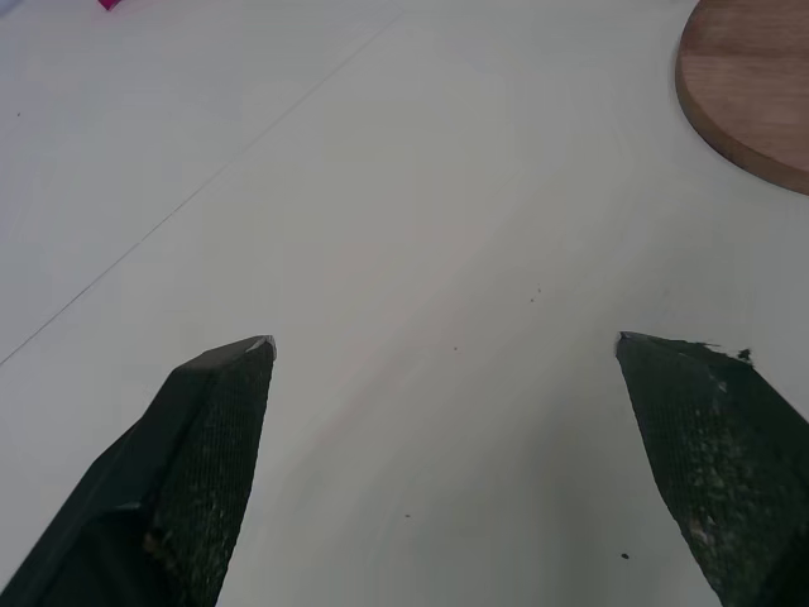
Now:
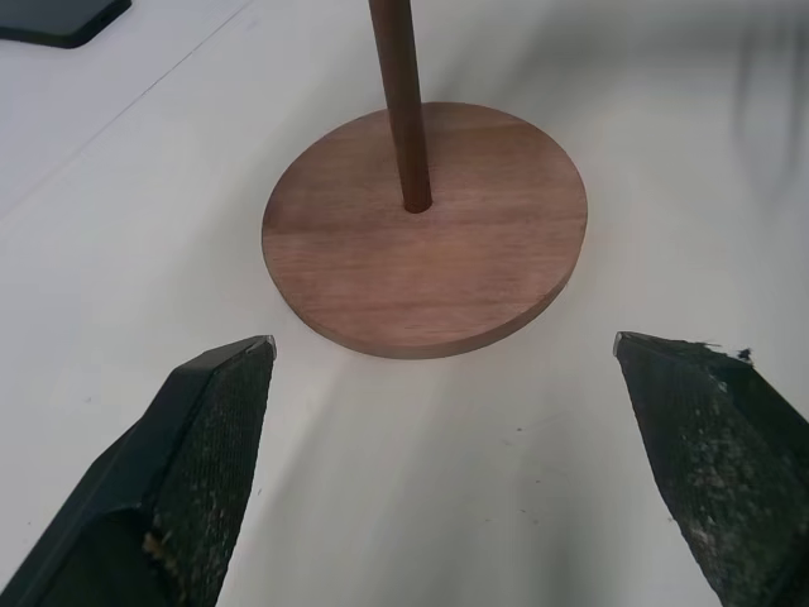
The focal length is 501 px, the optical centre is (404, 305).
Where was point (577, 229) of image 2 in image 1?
out of view
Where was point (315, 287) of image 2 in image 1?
[737, 114]
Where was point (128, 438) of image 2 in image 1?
on the gripper
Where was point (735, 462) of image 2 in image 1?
on the gripper
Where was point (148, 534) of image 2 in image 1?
on the gripper
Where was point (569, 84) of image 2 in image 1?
out of view
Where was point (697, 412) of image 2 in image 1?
on the gripper
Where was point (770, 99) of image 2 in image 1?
out of view
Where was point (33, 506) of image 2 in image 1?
[434, 258]
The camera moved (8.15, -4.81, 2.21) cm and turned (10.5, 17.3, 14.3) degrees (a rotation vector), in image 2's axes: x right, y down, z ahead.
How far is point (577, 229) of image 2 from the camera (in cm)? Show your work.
In image 1: out of view, so can't triangulate
Depth by eye ≈ 19.6 cm
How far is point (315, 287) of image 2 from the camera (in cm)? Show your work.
In image 1: (737, 114)
Lens distortion: small
With the camera's turn undone = (737, 114) rotated by (-10.5, -17.3, -14.3) degrees = (505, 184)
Disparity in x = 505 − 315 = 190 px
Pixels from centre = 505 − 404 = 101 px
Depth = (focal length × move right − pixels from centre × move ahead) ÷ disparity = (501 × 8.15 − 101 × 2.21) ÷ 190 = (4083.15 − 223.21) ÷ 190 = 3859.94 ÷ 190 = 20.3 cm
